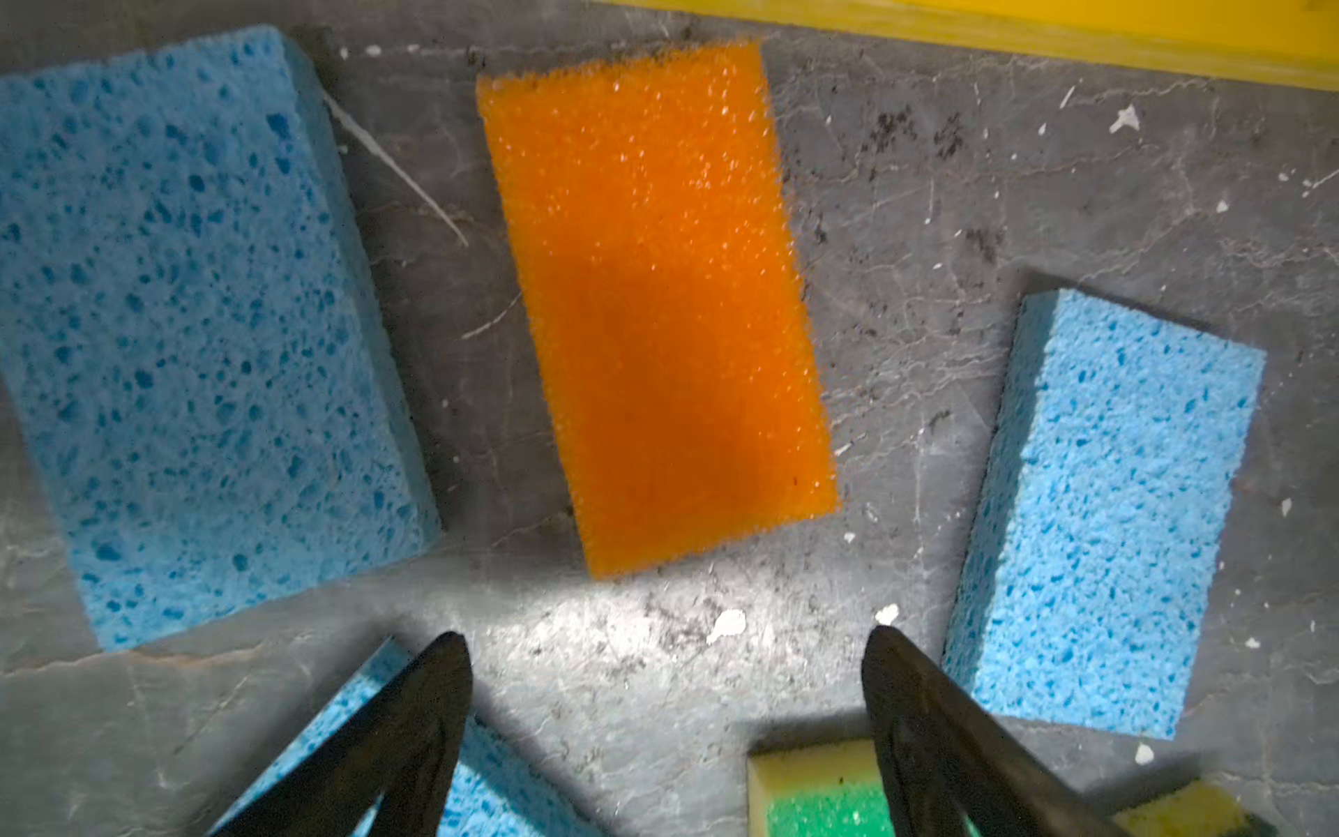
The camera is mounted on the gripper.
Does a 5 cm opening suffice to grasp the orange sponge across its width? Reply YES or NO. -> NO
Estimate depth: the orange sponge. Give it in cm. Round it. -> It's about 11 cm away.
